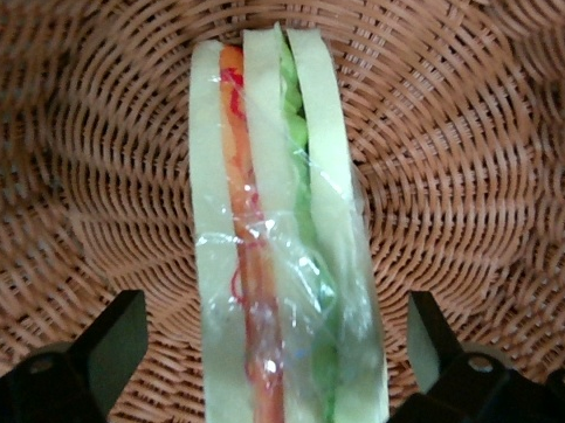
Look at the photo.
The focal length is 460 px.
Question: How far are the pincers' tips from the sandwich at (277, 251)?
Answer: Something like 0.042 m.

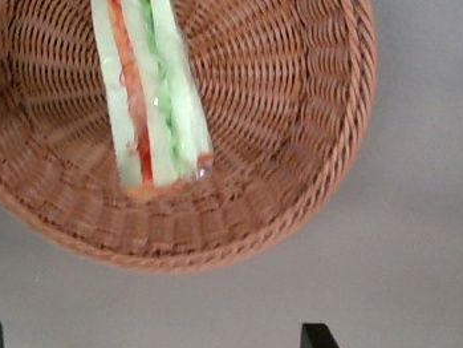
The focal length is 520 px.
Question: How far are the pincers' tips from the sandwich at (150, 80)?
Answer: Something like 0.170 m.

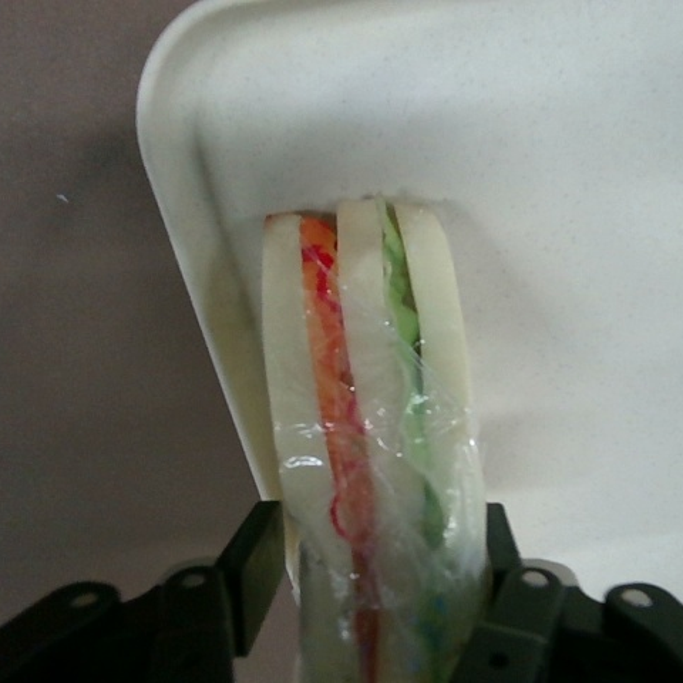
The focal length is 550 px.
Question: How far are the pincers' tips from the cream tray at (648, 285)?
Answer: Something like 0.109 m.

